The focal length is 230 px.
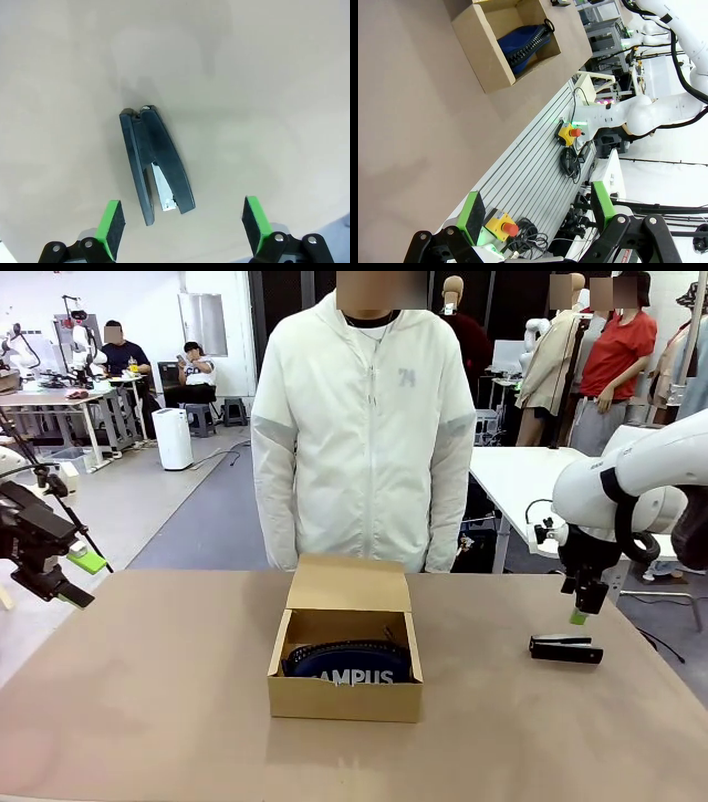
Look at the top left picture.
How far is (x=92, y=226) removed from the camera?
25.0cm

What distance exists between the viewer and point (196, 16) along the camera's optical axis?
196 millimetres

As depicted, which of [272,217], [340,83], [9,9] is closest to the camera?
[9,9]

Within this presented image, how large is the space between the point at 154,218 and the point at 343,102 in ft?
0.864

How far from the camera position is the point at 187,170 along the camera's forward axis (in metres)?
0.236

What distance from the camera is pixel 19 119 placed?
0.700 ft

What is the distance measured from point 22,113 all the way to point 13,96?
0.074 feet

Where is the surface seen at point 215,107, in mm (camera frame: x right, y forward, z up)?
(40, 220, 23)

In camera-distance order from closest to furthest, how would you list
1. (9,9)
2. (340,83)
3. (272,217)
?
1. (9,9)
2. (340,83)
3. (272,217)

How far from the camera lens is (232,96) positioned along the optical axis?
0.714 ft

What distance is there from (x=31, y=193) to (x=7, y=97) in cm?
12.0

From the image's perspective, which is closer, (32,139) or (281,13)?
(281,13)

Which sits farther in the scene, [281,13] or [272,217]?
[272,217]

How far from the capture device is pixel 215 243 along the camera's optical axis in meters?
0.266

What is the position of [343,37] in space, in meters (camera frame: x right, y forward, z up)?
(0.203, 0.201, 0.115)

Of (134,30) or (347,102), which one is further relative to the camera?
(347,102)

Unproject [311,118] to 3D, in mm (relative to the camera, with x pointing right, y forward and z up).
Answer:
(157, 226, 16)

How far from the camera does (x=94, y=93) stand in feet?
0.694

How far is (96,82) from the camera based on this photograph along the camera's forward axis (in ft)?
0.686

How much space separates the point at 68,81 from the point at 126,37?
7.3cm

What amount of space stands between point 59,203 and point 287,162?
0.277 metres

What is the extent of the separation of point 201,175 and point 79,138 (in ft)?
0.445

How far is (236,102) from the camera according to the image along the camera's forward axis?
0.219 metres
